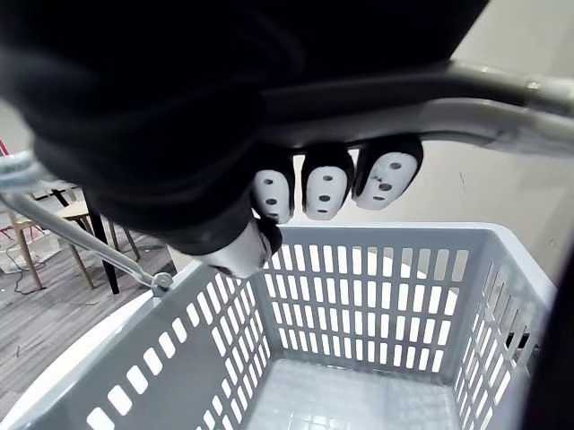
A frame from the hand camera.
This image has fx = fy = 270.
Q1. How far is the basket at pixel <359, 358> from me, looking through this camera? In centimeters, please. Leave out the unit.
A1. 30.5

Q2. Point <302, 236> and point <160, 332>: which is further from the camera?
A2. point <302, 236>

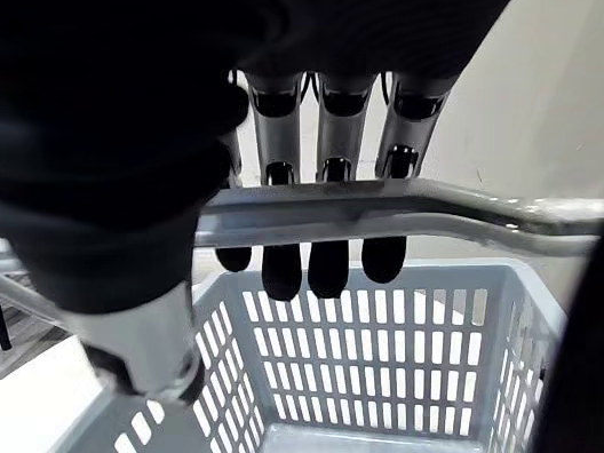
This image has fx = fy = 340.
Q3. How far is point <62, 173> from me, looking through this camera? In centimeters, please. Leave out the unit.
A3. 4.9

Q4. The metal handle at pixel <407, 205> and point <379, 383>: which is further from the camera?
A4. point <379, 383>

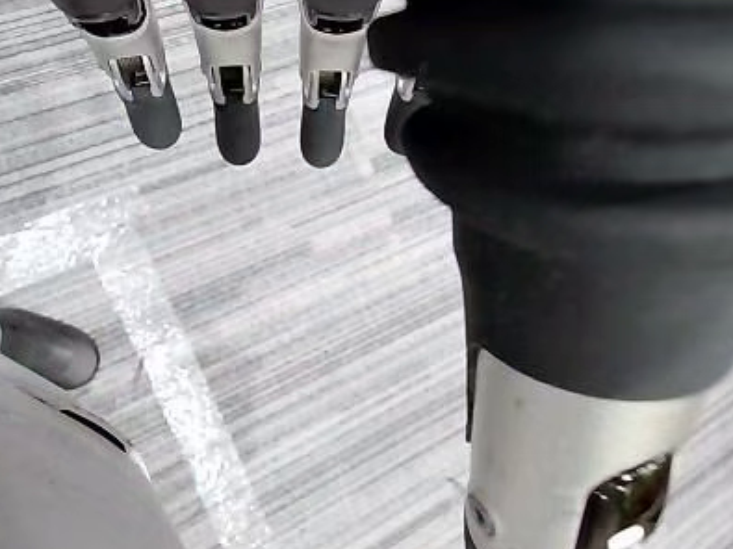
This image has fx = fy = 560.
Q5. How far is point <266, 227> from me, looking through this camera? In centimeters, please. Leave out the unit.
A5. 57.2

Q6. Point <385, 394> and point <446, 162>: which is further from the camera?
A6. point <385, 394>

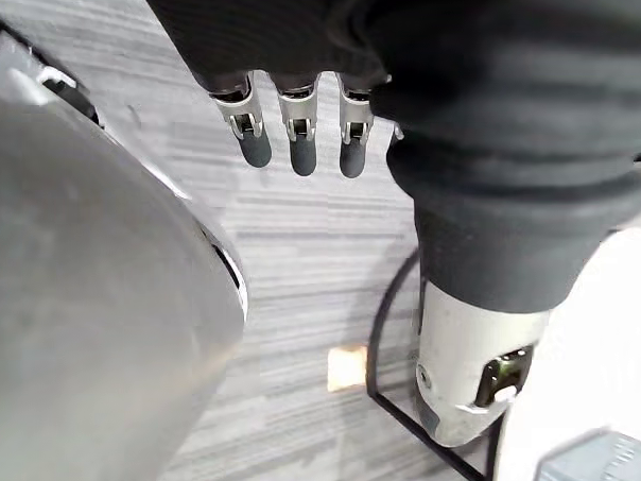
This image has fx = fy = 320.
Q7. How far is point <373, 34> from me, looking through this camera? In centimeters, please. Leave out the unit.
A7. 5.9

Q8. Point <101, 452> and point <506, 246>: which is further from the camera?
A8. point <101, 452>

